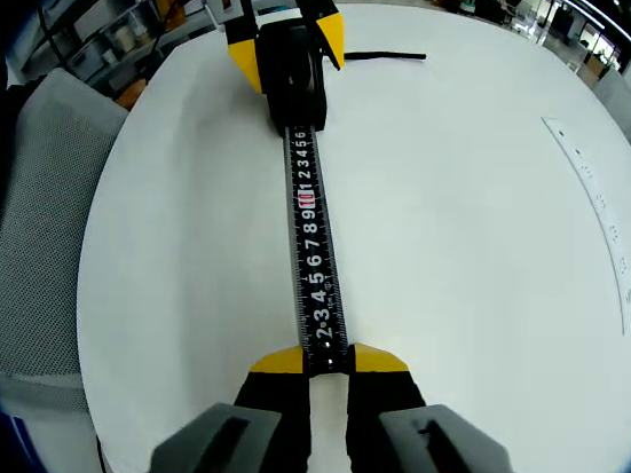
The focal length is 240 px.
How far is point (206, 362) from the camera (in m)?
0.12
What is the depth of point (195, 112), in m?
0.21
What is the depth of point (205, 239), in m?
0.15
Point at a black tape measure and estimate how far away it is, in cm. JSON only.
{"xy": [320, 309], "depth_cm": 12.1}
